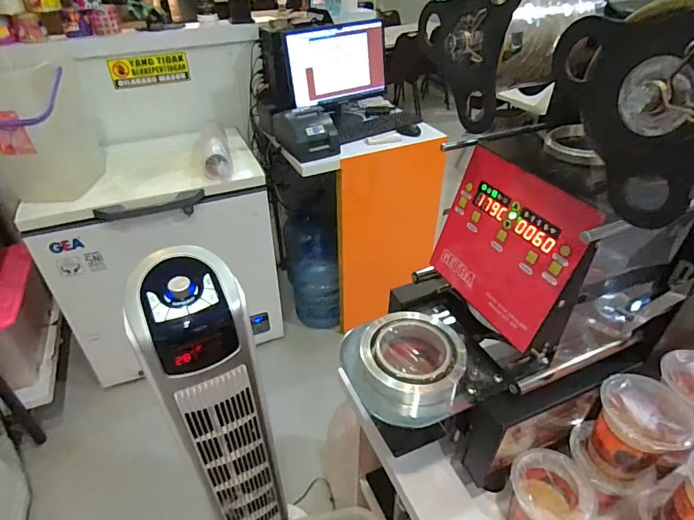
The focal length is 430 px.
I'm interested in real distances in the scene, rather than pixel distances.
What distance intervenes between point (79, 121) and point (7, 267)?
670 millimetres

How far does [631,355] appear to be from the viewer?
1.741 feet

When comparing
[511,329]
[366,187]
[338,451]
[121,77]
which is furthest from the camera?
[366,187]

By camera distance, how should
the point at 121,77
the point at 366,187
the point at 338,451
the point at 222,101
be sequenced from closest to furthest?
the point at 338,451, the point at 121,77, the point at 222,101, the point at 366,187

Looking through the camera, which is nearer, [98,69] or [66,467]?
[66,467]

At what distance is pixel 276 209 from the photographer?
2.21 m

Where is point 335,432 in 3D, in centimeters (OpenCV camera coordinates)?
(-4.1, 53.8, 134.1)

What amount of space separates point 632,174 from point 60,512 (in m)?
1.82

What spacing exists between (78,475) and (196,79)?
1.62m

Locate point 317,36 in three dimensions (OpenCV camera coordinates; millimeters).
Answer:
(-114, -850, 1631)

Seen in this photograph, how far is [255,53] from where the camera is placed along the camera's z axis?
182.2cm

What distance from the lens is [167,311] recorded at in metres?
0.60

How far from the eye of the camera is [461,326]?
2.032 feet

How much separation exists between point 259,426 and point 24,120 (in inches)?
44.46

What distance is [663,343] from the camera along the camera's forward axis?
1.733 ft

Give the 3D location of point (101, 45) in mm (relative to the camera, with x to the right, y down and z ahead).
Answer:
(-957, -839, 1634)

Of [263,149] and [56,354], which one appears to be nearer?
[56,354]

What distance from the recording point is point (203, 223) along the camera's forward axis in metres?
1.52

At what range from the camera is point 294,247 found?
2304 mm

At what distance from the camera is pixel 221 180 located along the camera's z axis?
148.9 cm

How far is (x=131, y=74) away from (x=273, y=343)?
50.80 inches

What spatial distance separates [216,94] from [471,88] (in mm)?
1734

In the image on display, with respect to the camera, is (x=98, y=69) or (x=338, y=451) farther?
(x=98, y=69)
